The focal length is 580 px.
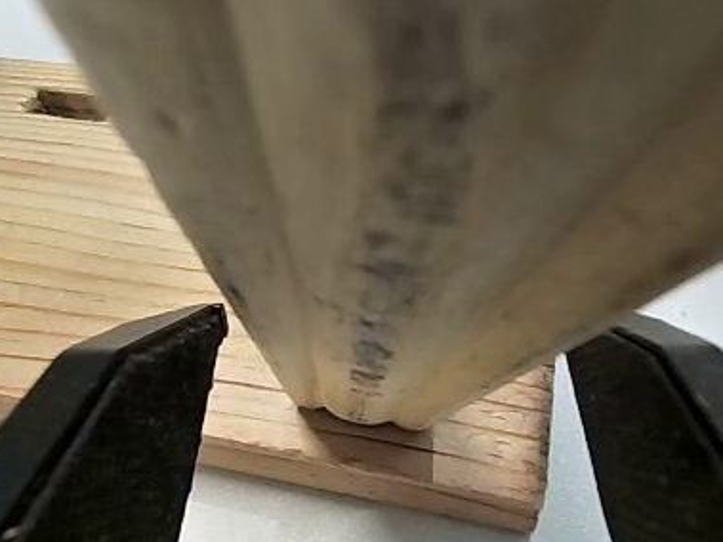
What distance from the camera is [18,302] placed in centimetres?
14.8

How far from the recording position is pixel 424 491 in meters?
0.13

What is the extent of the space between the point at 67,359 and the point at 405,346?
42mm

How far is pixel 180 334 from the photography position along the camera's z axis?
8.6 centimetres

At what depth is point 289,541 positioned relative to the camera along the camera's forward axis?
0.14 m

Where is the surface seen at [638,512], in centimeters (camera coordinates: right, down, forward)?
(3.4, 3.0, 7.1)

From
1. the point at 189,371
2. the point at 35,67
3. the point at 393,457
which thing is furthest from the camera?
the point at 35,67

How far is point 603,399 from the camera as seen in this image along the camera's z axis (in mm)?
80

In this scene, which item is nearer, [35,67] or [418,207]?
[418,207]

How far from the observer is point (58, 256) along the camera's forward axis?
0.514 feet

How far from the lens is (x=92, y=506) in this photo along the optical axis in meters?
0.06

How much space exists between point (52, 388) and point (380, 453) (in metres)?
0.08

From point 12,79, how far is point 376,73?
0.20m

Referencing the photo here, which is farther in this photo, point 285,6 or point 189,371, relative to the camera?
point 189,371

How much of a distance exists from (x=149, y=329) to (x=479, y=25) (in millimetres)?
63

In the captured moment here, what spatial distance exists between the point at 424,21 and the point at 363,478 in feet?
0.36

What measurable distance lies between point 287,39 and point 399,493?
0.11 metres

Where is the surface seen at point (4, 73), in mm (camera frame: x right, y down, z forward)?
(-123, -68, 203)

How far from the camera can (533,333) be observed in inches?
2.63

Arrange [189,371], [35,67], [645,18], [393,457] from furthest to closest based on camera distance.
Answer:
[35,67]
[393,457]
[189,371]
[645,18]

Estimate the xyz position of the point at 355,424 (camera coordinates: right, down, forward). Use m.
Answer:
(-0.001, 0.035, 0.129)

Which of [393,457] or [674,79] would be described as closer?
[674,79]

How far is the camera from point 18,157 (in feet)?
0.59
